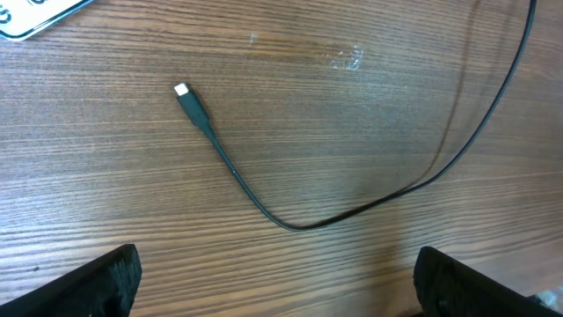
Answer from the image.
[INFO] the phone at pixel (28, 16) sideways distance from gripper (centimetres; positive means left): +13
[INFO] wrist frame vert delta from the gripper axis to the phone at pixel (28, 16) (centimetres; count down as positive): -7
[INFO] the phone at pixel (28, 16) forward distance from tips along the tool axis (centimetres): 9
